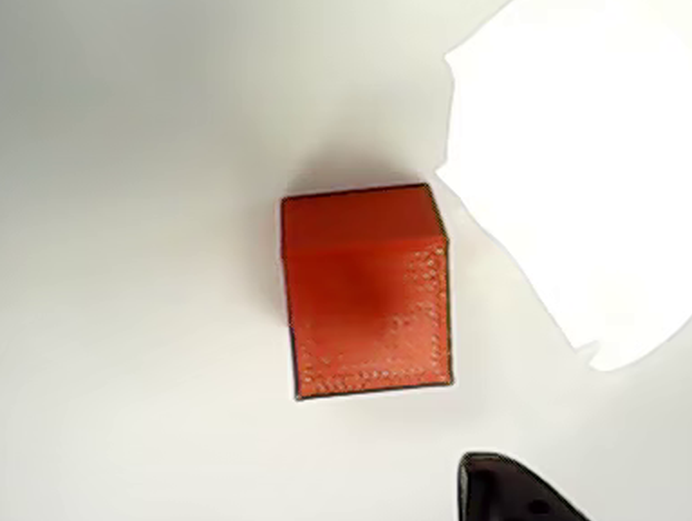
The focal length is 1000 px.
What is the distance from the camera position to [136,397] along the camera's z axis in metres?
0.157

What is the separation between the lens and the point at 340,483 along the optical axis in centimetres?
16.6

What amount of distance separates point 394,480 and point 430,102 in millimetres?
64

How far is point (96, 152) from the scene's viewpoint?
5.79 inches

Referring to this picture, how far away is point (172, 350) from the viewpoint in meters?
0.156

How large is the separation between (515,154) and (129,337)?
0.068m

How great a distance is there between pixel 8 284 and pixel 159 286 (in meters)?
0.025

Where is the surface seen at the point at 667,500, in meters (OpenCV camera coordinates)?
(0.062, 0.046, 0.177)

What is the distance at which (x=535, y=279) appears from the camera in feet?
0.529

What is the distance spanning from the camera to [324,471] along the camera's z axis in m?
0.165

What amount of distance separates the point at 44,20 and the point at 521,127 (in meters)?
0.076

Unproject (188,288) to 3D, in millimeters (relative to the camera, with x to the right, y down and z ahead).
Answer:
(-24, 4, 154)

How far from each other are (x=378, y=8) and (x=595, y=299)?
0.061 metres

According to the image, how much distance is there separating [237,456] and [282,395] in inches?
0.53

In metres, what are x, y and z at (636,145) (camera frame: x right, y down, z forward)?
(0.048, -0.019, 0.158)

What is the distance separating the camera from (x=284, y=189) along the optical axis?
15.2 centimetres

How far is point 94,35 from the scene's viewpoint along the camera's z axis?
14.3 cm

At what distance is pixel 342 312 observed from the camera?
0.443 ft
